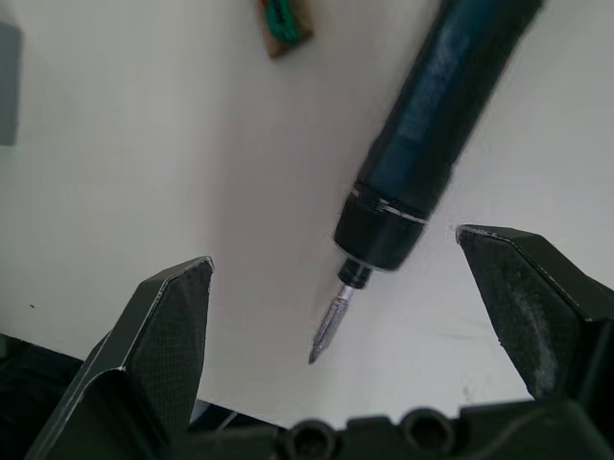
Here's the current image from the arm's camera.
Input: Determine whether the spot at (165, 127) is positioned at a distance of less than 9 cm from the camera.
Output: No
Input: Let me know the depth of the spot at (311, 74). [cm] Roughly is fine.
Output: 19 cm
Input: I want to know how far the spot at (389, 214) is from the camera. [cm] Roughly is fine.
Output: 16 cm
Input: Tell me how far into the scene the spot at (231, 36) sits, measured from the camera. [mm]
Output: 195 mm
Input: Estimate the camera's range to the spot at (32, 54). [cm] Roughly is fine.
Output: 22 cm
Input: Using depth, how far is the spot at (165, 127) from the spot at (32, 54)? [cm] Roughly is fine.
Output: 9 cm
